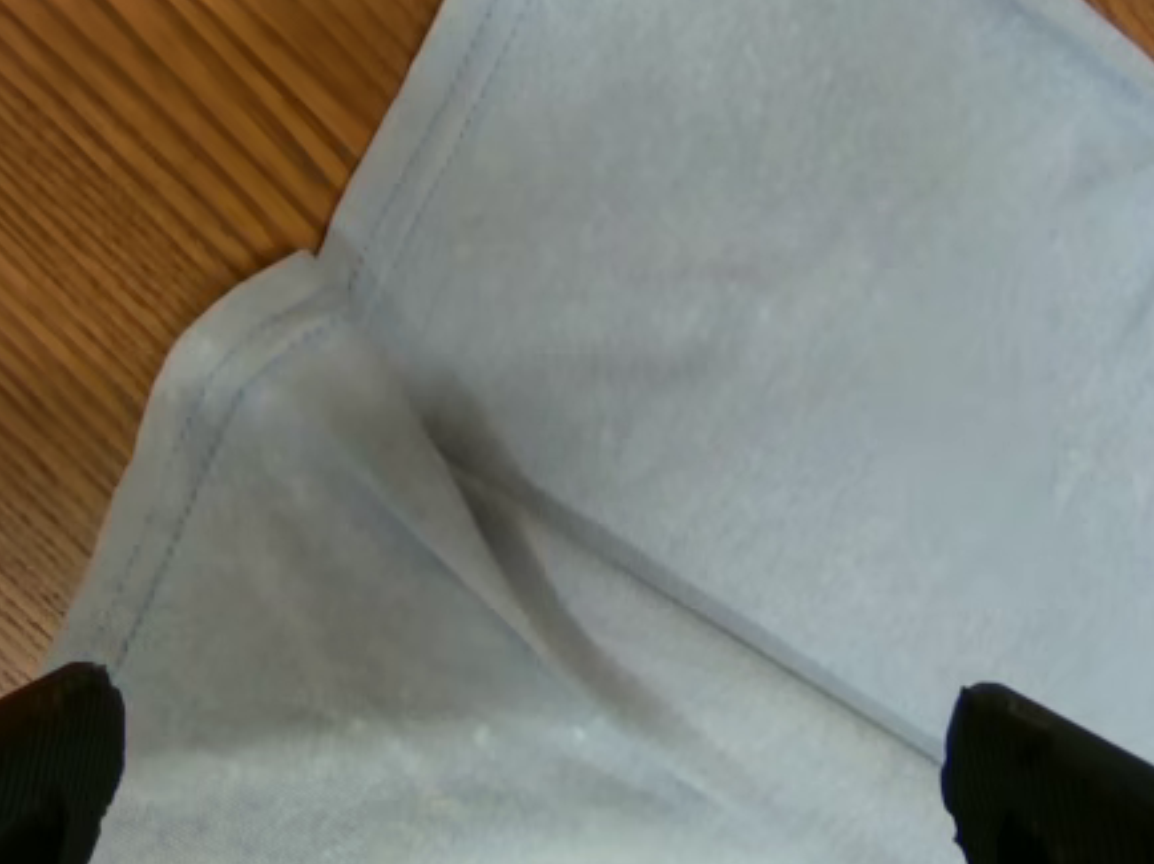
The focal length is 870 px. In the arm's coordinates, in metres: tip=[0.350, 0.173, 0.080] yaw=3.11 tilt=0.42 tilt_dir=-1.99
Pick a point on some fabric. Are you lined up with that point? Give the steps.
Fabric: at (799, 392)
Where the gripper would land: (464, 539)
Error right in the picture ~ 0.074 m
Error up in the picture ~ 0.031 m
Picture right, in the arm's axes = (cos(yaw), sin(yaw)) = (cos(3.11), sin(3.11)) = (-1.000, 0.032)
Picture up, in the arm's axes = (-sin(yaw), cos(yaw)) = (-0.032, -1.000)
Move = error right * picture right + error up * picture up = 0.074 * (-1.000, 0.032) + 0.031 * (-0.032, -1.000) = (-0.075, -0.029) m
Target = tip + move = (0.350, 0.173) + (-0.075, -0.029) = (0.275, 0.144) m
Length of the move = sqrt((-0.075)**2 + (-0.029)**2) = 0.080 m
Lined up (within 0.02 m)? 0.080 >= 0.02, so no
